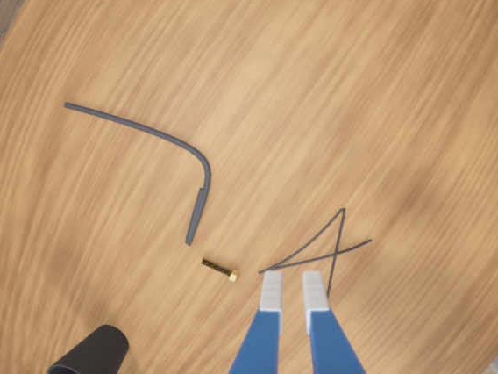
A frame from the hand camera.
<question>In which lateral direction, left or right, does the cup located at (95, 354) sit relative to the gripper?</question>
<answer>Left</answer>
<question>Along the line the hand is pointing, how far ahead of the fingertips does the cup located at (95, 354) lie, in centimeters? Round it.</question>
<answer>13 centimeters</answer>
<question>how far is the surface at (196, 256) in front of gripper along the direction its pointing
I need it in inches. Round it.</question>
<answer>8 inches</answer>
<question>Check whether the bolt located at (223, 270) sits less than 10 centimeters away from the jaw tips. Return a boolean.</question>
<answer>False</answer>
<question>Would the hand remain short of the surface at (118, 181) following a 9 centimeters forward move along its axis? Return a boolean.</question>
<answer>True</answer>
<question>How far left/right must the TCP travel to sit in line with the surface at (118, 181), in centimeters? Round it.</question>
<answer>19 centimeters to the left</answer>
